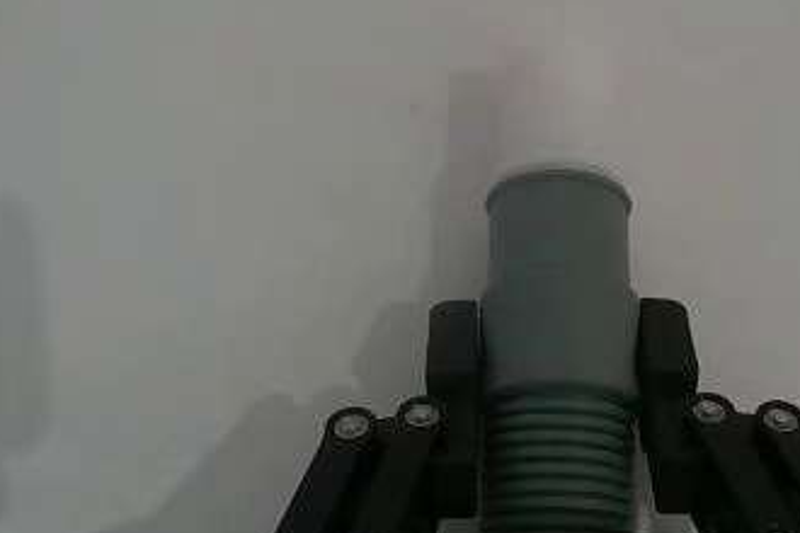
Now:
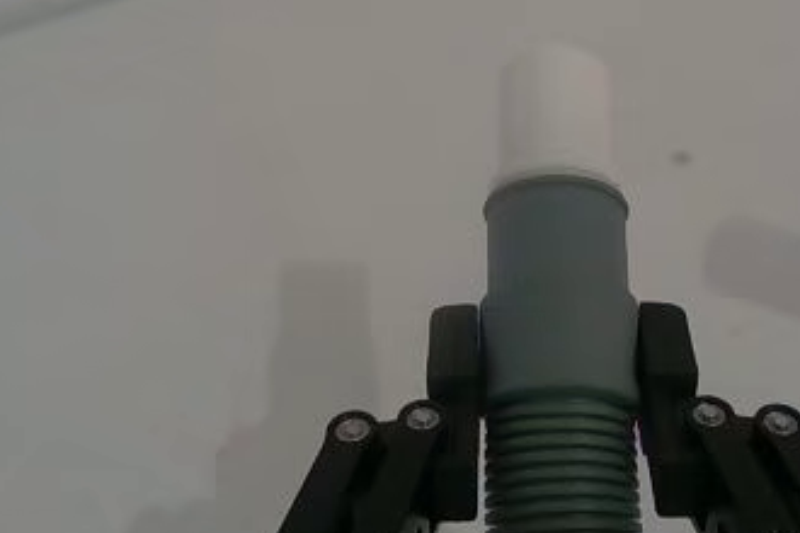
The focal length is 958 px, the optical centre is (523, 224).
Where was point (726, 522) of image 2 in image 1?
on the gripper
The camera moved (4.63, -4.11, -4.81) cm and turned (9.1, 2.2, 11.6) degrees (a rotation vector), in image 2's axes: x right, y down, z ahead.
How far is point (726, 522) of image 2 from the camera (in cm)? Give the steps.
Match in image 1: it moves with the camera, so can't triangulate
Depth by eye: about 12.8 cm
